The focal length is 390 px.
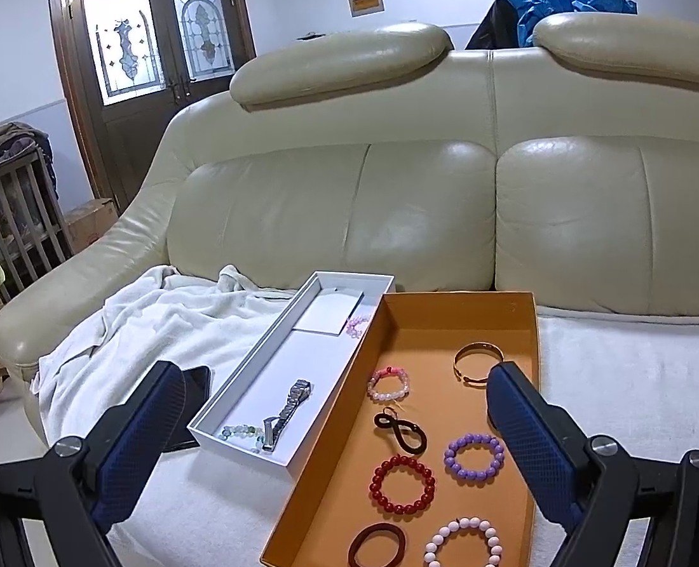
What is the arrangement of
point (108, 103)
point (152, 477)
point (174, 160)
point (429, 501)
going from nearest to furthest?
point (429, 501)
point (152, 477)
point (174, 160)
point (108, 103)

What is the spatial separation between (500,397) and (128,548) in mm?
489

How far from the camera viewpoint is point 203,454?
40.9 centimetres

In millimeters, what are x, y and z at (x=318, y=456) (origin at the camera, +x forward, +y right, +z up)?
(340, -27, -163)

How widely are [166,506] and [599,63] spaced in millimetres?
927

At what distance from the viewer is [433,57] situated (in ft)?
2.190

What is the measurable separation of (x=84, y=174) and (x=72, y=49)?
96.2cm

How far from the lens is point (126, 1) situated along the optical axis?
2183mm

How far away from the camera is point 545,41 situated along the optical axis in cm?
56.2

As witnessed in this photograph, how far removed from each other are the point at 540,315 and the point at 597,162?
0.253 m

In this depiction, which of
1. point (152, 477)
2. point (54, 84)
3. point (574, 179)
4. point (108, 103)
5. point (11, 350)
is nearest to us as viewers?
point (152, 477)

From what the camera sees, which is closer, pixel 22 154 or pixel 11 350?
pixel 11 350

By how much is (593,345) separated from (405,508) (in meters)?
0.319

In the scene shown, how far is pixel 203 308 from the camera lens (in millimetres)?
650

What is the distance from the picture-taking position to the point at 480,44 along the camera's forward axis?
0.884 meters

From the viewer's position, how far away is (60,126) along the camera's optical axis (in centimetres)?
197.0

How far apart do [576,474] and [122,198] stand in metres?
3.198

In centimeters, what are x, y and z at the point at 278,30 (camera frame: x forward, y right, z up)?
(394.5, -84.3, 305.2)

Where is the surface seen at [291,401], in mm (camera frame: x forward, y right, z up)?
(451, -68, -142)

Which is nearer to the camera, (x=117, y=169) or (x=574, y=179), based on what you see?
(x=574, y=179)

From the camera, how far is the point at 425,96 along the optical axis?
26.99 inches

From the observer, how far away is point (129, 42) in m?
2.347

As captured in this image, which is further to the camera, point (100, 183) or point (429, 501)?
point (100, 183)
